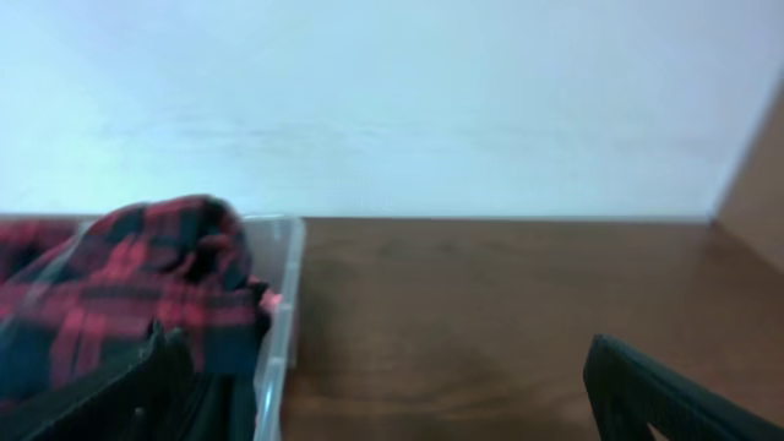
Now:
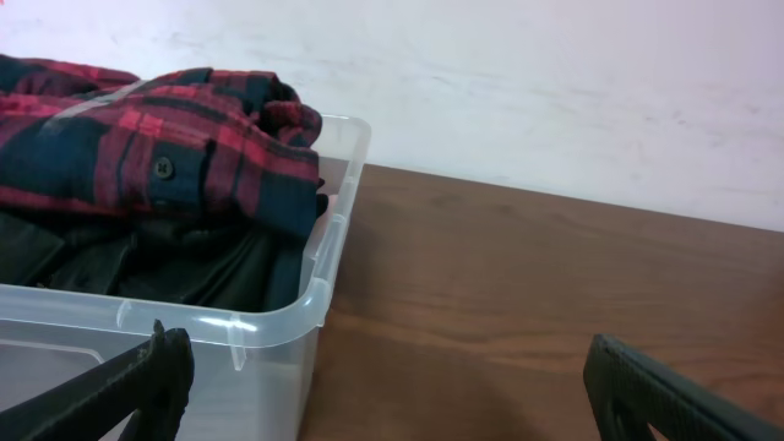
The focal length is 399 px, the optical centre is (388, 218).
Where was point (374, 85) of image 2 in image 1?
[307, 148]
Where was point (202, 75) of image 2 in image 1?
[135, 220]
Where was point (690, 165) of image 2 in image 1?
[605, 177]
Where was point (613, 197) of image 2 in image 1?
[543, 212]
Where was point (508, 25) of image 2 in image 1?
[422, 80]
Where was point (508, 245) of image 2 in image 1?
[451, 287]
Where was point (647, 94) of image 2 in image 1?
[557, 123]
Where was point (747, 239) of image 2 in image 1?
[661, 235]
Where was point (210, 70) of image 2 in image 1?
[141, 208]
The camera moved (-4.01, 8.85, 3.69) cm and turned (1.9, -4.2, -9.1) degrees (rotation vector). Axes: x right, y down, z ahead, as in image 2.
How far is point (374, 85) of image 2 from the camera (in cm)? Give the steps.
In image 1: (307, 148)
Lens distortion: small
With the camera's turn undone = (307, 148) rotated by (-1.9, 4.2, 9.1) degrees = (348, 153)
Parallax in y = 153 - 85 = 68 px
Pixels from centre = 153 - 218 = -65 px
Depth = (focal length * move down - pixels from centre * move ahead) / parallax = (399 * 8.85 - (-65) * 3.69) / 68 = (3531.15 - (-239.85)) / 68 = 3771 / 68 = 55.5 cm
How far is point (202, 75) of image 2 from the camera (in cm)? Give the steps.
In image 1: (135, 220)
Lens distortion: small
With the camera's turn undone = (135, 220) rotated by (-1.9, 4.2, 9.1) degrees = (176, 197)
Parallax in y = 197 - 75 = 122 px
Pixels from centre = 197 - 218 = -21 px
Depth = (focal length * move down - pixels from centre * move ahead) / parallax = (399 * 8.85 - (-21) * 3.69) / 122 = (3531.15 - (-77.49)) / 122 = 3608.64 / 122 = 29.6 cm
